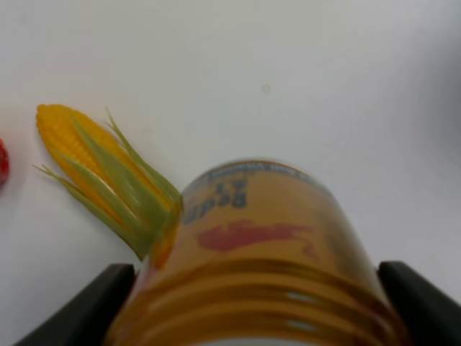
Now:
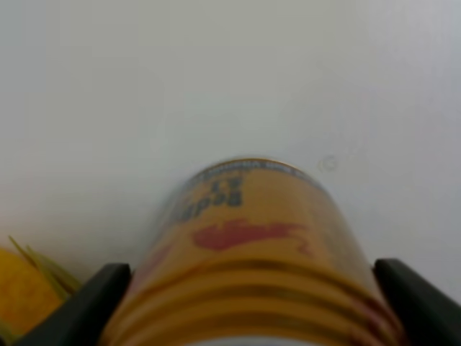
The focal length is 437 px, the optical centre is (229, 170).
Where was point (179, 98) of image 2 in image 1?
[182, 48]
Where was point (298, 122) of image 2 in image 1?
[244, 66]
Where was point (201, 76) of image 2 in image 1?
[194, 37]
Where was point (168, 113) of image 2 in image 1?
[175, 56]
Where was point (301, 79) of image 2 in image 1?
[247, 43]
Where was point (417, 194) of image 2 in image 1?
[302, 109]
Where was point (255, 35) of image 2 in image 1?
[225, 18]
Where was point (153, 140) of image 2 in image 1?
[165, 70]
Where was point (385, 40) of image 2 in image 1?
[291, 27]
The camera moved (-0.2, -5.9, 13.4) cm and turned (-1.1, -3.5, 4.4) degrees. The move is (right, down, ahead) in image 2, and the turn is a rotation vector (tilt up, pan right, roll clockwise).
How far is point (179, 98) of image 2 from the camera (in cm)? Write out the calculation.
Same point in image 1: (182, 48)
Lens distortion: small
With the camera's turn undone = (182, 48) rotated by (1.1, 3.5, -4.4) degrees = (199, 43)
Disparity in y = 43 - 98 = -55 px
Pixels from centre = 43 - 170 = -127 px
Depth = (focal length * move down - pixels from centre * move ahead) / disparity = (437 * (-5.9) - (-127) * 13.4) / (-55) = (-2578.3 - (-1701.8)) / (-55) = -876.5 / (-55) = 15.9 cm
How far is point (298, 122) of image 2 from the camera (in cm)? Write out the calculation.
Same point in image 1: (244, 66)
Lens distortion: small
With the camera's turn undone = (244, 66) rotated by (1.1, 3.5, -4.4) degrees = (262, 55)
Disparity in y = 55 - 122 = -67 px
Pixels from centre = 55 - 170 = -115 px
Depth = (focal length * move down - pixels from centre * move ahead) / disparity = (437 * (-5.9) - (-115) * 13.4) / (-67) = (-2578.3 - (-1541)) / (-67) = -1037.3 / (-67) = 15.5 cm
